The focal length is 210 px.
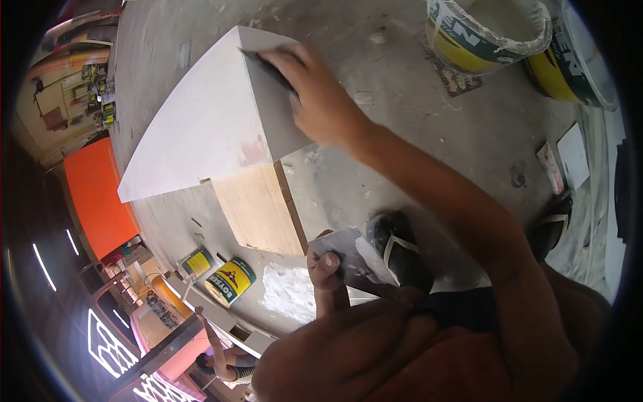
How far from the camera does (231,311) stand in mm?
1544

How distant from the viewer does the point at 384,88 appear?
0.35 meters

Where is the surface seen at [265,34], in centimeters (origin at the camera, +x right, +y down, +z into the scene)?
(-7.4, -22.1, 21.9)

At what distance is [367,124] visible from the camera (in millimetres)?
227

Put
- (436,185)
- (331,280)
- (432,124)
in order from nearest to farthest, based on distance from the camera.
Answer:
(436,185), (331,280), (432,124)

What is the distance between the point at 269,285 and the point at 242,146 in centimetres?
80.4

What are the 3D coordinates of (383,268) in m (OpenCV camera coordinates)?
(0.060, 0.070, 0.174)

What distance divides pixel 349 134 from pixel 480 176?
0.30 metres

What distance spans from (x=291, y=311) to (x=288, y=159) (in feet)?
2.58

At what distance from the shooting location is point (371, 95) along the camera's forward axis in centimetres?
36.5

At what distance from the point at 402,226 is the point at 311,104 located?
346 millimetres

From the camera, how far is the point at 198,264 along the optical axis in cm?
98.4

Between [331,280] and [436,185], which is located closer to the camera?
[436,185]

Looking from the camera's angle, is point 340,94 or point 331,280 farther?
point 331,280

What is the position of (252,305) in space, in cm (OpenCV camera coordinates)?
(-42.2, 72.8, 113.1)

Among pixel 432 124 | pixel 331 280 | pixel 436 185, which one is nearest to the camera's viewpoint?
pixel 436 185

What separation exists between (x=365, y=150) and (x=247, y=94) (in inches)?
5.90

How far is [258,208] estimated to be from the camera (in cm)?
31.4

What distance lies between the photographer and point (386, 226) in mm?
443

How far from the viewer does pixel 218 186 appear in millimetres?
339

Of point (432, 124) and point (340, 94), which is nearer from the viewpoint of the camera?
point (340, 94)

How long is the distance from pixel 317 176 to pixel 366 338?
1.248 feet

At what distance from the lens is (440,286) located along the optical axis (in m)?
0.44
